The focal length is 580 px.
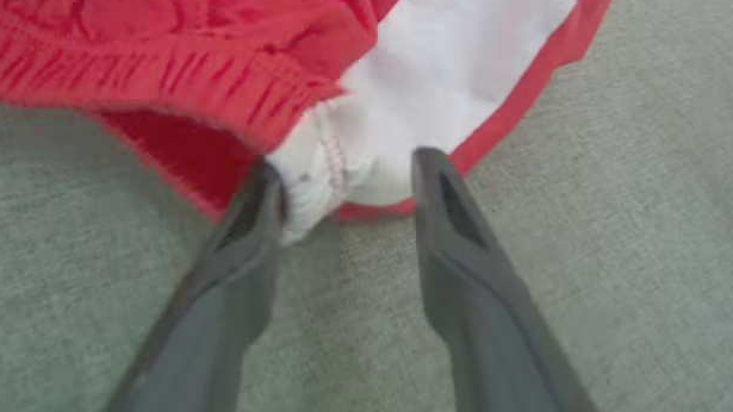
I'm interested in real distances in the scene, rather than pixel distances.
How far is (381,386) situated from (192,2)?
96mm

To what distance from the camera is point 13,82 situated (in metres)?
0.112

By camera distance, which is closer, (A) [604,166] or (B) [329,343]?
(B) [329,343]

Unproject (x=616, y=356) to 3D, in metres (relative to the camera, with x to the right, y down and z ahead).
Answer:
(0.065, 0.039, 0.155)

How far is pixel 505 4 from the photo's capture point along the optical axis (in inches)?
5.88

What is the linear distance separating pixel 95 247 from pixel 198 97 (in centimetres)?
3.8

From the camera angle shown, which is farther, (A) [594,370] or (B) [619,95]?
(B) [619,95]

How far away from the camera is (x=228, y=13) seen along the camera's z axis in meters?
0.135

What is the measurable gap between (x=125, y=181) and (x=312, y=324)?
2.01 inches

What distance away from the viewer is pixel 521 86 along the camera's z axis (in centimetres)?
15.7

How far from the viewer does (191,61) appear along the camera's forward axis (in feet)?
0.374

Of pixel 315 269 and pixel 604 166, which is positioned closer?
pixel 315 269

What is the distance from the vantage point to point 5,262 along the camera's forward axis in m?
0.108

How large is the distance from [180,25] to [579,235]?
0.403 ft

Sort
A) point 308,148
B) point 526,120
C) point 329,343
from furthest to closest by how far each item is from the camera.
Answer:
point 526,120
point 329,343
point 308,148

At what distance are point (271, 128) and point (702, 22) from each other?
26.7cm

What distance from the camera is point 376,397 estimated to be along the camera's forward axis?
125mm

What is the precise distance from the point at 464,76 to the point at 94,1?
3.66 inches

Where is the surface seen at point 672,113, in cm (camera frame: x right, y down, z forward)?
(11.9, -3.6, 22.5)

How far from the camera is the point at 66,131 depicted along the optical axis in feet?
0.411

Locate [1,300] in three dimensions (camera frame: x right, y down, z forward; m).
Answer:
(-0.067, 0.018, 0.105)

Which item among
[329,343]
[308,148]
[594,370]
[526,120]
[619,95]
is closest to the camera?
[308,148]

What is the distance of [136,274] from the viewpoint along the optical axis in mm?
117
